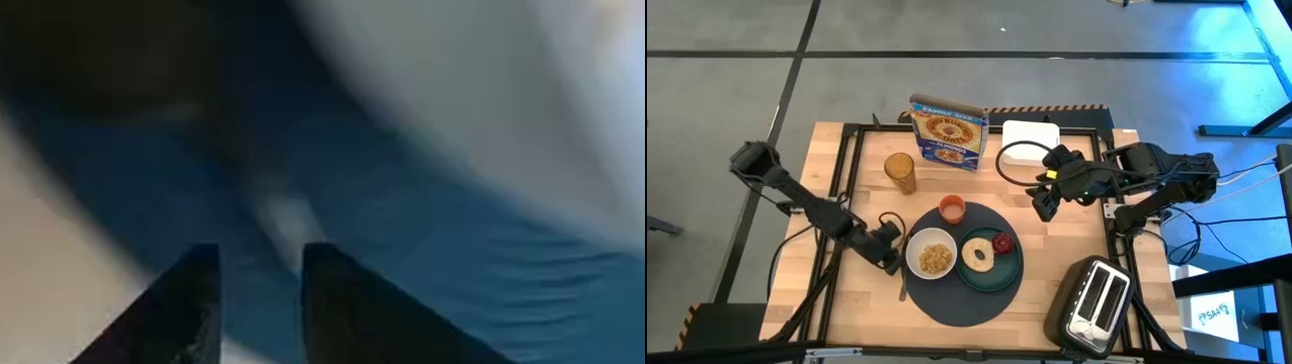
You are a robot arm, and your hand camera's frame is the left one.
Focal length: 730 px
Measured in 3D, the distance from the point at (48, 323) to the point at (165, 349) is 0.060 meters.
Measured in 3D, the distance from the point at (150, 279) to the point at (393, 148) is 0.057 meters.
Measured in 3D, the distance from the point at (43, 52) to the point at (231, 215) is 0.046 meters.
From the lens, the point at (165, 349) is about 0.070 meters away.
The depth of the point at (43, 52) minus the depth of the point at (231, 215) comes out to -0.027 meters.
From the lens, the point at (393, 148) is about 0.153 meters away.
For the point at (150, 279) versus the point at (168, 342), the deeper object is the point at (150, 279).
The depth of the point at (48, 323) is 0.121 meters.
